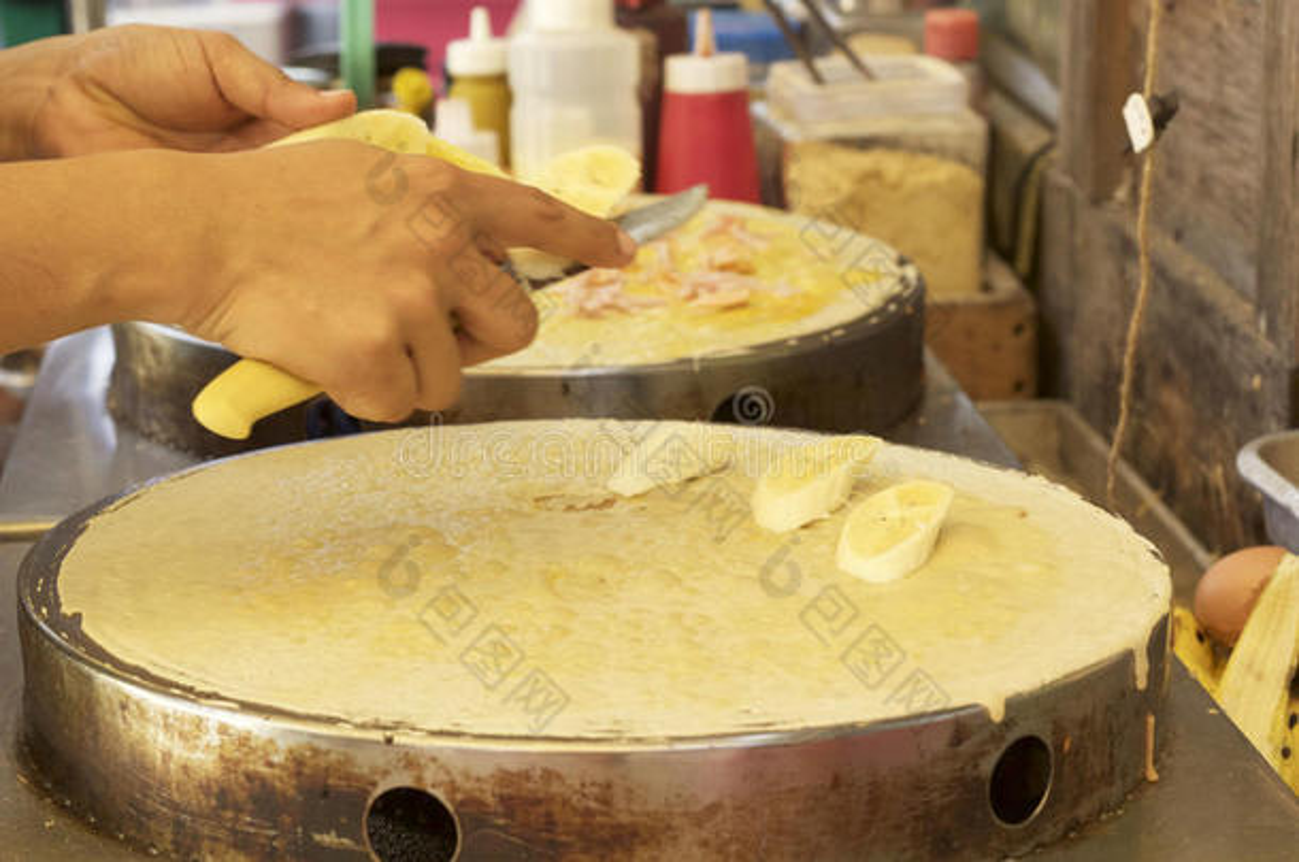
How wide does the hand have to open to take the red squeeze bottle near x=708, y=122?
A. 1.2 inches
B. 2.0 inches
B.
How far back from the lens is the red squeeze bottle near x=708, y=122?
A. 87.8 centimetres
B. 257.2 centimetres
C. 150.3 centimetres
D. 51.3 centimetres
C.
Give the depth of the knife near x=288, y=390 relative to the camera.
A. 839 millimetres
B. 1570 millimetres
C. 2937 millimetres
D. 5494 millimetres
A.
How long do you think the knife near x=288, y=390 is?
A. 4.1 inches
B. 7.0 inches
B.
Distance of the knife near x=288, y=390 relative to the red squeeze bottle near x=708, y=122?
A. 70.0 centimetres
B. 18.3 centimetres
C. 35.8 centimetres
A.
